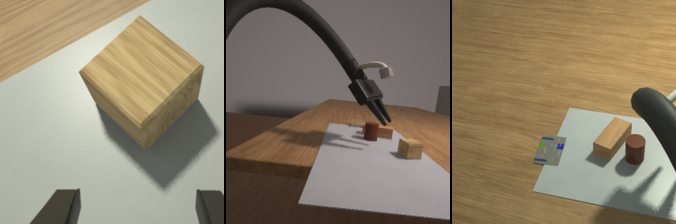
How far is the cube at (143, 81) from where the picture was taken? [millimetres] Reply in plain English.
Close to 151 millimetres.
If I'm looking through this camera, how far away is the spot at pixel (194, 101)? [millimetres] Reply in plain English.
182 millimetres or so.
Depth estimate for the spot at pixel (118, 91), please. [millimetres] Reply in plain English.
Approximately 151 millimetres.
